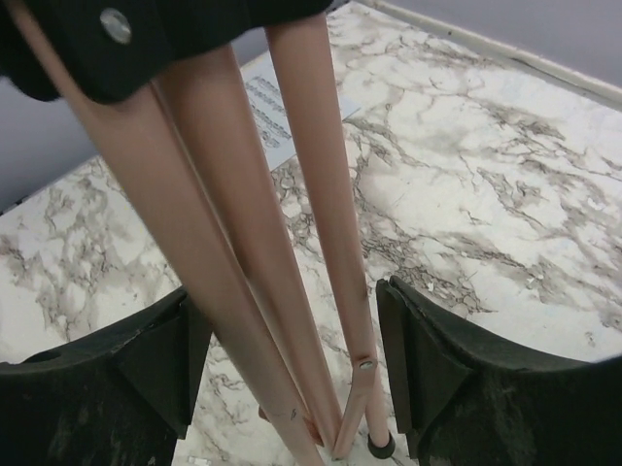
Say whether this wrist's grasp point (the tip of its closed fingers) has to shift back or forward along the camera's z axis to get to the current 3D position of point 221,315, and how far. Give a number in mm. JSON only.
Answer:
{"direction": "back", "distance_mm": 38}

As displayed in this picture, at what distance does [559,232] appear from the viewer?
1.160 feet

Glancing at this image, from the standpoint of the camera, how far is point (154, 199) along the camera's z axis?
0.077 m

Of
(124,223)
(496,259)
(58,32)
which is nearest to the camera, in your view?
(58,32)

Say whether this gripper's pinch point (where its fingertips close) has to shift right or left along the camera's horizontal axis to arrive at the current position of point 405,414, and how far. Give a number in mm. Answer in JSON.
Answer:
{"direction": "right", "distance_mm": 32}

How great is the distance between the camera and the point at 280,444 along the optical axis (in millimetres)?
302

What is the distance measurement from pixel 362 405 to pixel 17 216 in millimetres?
544

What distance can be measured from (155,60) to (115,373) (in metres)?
0.057

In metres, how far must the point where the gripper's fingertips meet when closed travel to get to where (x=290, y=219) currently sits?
0.276

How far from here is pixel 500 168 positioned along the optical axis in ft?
1.332

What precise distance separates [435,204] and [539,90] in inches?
8.46

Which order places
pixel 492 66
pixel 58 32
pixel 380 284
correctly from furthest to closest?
pixel 492 66, pixel 380 284, pixel 58 32

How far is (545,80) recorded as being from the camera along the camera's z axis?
1.527ft

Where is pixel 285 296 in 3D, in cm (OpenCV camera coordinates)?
(-1.0, 2.0, 12.7)

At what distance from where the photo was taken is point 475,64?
50.5 centimetres

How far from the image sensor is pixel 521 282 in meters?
0.336

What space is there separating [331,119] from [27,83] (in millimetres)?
67

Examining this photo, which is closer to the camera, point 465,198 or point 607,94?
point 465,198

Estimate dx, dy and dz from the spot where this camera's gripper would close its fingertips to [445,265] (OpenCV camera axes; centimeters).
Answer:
(12.9, 0.8, 20.8)

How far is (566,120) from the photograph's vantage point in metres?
0.425

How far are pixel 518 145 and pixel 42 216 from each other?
1.967 feet

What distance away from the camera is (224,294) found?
0.107m

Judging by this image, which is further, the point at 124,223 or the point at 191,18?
the point at 124,223

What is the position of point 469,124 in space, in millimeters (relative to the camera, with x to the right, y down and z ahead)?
(184, -132, 448)

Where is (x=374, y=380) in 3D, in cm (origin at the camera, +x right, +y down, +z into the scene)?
(3.0, 7.2, 18.9)

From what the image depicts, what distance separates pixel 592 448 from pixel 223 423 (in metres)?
0.325

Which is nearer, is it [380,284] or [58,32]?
[58,32]
